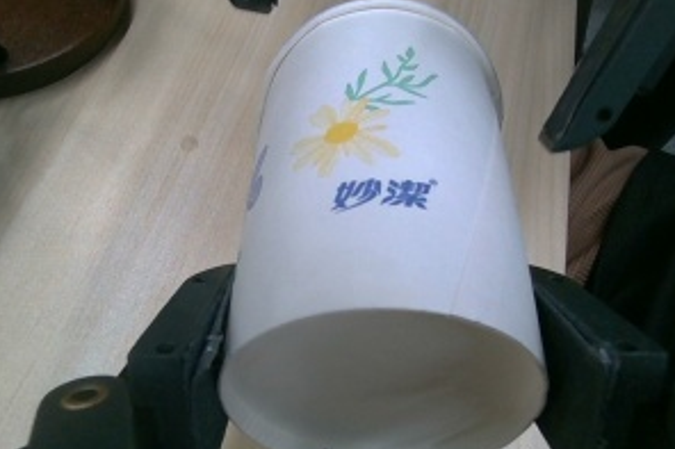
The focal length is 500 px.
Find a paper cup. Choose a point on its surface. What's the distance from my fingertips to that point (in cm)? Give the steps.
Where the fingertips would meet: at (371, 297), depth ≈ 11.2 cm
Paper cup: at (384, 381), depth ≈ 7.0 cm
Ahead = object depth − fingertip depth = 7.0 − 11.2 = -4.2 cm
Right of the fingertips ≈ -0.2 cm
Down from the fingertips ≈ 0.9 cm
Straight-line distance = √(ahead² + right² + down²) = √((-4.2)² + (-0.2)² + 0.9²) = 4.3 cm
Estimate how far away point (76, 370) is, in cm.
13.9
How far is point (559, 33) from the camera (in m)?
0.247
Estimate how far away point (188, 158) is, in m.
0.172
